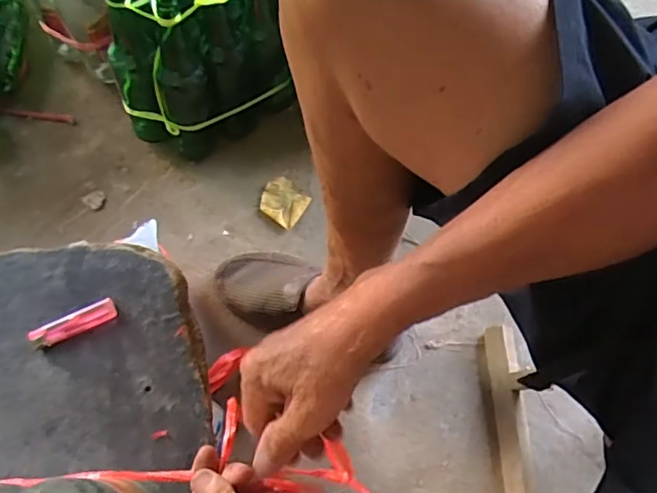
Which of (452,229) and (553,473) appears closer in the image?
(452,229)

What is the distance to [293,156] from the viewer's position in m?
0.883

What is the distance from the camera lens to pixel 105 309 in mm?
538

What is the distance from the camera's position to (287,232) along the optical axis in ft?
2.731

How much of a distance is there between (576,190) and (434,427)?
49.5cm

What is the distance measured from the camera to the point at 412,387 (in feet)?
2.452

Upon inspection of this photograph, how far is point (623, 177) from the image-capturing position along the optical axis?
11.89 inches

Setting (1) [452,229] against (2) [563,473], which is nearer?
(1) [452,229]

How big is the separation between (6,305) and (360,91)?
422 mm

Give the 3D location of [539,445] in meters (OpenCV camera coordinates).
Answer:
(0.277, 0.260, 0.712)

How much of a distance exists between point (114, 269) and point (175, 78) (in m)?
0.313

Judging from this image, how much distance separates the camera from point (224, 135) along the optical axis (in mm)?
903

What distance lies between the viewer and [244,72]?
843 mm

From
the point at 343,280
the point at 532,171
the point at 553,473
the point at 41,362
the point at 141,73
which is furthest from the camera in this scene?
the point at 141,73

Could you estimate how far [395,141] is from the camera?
0.398 meters

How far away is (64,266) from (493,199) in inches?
17.34

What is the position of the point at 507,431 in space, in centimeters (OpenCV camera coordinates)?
(22.9, 23.5, 69.3)

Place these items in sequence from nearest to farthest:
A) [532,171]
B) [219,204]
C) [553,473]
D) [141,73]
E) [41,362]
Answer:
[532,171] → [41,362] → [553,473] → [141,73] → [219,204]

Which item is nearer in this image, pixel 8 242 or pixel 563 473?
pixel 563 473

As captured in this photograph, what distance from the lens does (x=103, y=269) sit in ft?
1.845

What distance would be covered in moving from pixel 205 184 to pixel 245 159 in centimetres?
7.7

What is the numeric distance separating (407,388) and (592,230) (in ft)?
1.550

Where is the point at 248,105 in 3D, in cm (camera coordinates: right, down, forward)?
(-13.0, -22.9, 88.4)
